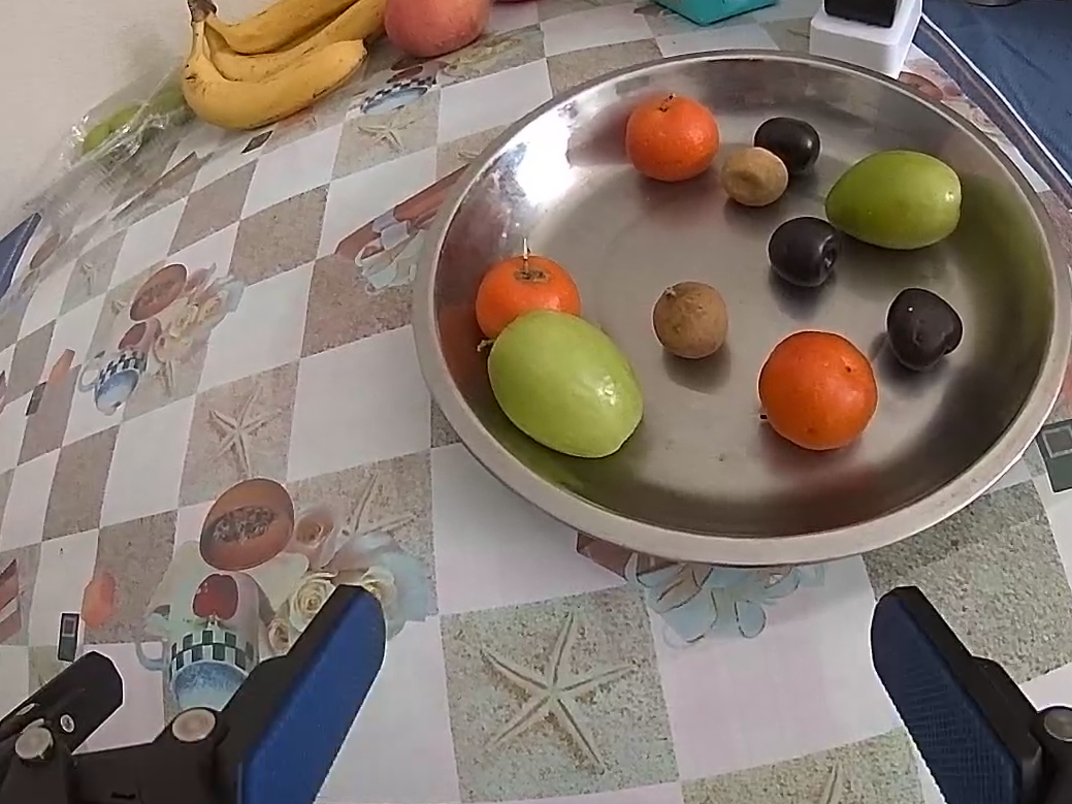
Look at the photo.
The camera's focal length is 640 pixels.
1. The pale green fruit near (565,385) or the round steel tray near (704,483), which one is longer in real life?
The round steel tray.
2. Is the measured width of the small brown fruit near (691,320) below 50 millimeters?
Yes.
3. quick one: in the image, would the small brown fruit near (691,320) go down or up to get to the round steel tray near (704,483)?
Down.
